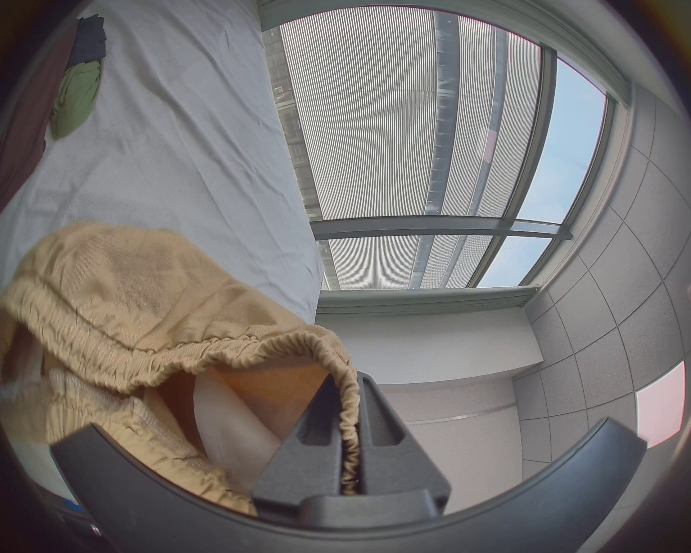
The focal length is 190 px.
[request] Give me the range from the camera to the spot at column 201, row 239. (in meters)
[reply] 0.394 meters
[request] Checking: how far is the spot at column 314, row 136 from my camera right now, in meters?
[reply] 0.966 meters
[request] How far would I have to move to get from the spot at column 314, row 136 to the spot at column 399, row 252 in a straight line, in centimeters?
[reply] 110.1 centimeters
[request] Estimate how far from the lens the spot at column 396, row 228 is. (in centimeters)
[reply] 135.5 centimeters
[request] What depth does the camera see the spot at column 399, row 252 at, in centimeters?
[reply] 156.8 centimeters
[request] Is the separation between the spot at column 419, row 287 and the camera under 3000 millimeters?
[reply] Yes
